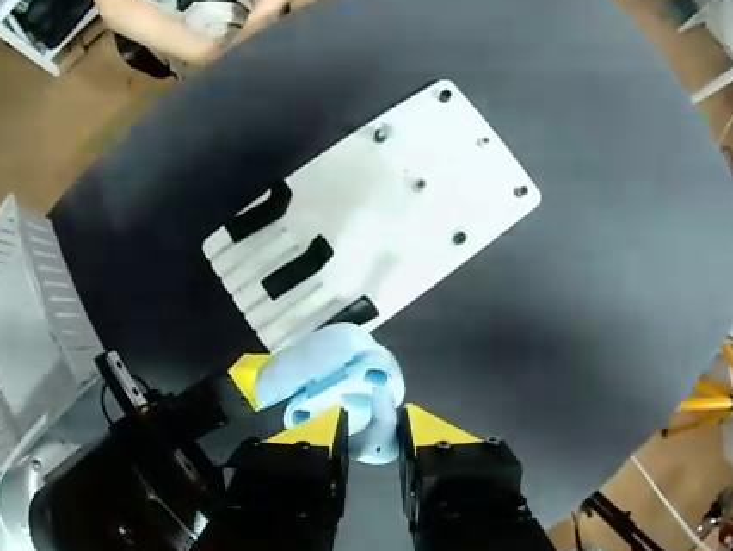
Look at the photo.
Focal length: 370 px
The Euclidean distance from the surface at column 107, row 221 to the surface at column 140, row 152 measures 86 millimeters.
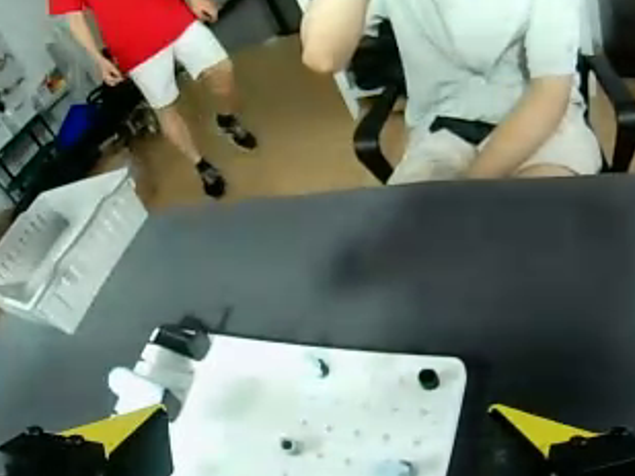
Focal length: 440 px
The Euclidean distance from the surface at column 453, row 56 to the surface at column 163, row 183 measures 2183 millimeters.
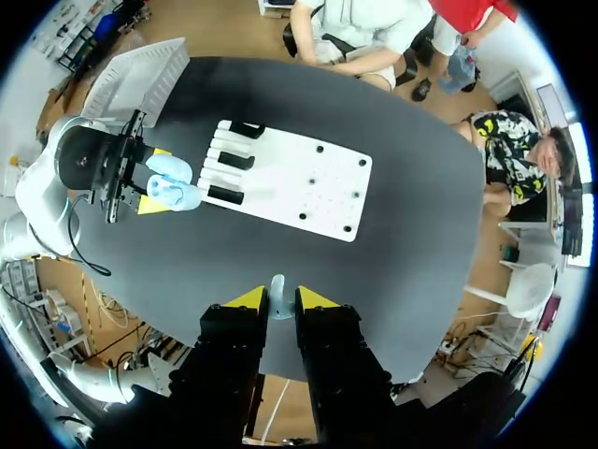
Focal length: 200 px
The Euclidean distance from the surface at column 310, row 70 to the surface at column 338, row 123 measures 147 millimeters.
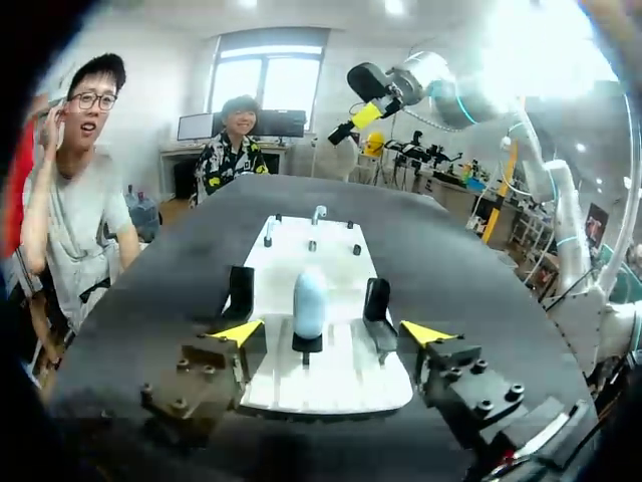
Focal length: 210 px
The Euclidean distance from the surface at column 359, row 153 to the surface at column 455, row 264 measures 2081 millimeters.
